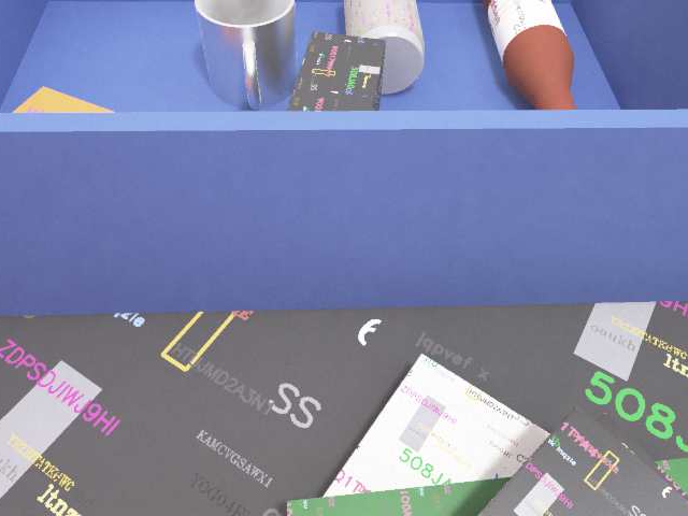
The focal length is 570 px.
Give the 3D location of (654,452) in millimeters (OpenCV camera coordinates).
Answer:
(196, 122, 361)

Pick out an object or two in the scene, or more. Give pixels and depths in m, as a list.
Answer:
- bottle (533, 51): 0.504 m
- jar (398, 36): 0.490 m
- mug (249, 43): 0.464 m

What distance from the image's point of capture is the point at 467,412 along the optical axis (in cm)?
33.9

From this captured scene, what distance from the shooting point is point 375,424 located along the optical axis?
33.4 cm

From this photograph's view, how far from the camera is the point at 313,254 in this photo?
35.6cm

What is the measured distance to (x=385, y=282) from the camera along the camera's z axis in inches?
15.21

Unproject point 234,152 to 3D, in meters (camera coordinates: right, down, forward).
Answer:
(-0.054, -0.052, 0.283)

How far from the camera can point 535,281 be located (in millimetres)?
393

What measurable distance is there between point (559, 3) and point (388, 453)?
0.554m

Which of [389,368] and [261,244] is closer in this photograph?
[261,244]

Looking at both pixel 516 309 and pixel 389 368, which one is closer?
pixel 389 368

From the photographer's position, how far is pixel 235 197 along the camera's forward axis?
310 millimetres

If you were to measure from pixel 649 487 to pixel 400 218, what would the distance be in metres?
0.181

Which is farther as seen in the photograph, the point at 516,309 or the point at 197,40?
the point at 197,40

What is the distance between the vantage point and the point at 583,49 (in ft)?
1.954

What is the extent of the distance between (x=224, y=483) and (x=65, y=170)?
0.199 meters

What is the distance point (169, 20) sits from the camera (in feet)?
1.980

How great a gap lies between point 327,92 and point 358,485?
273 millimetres
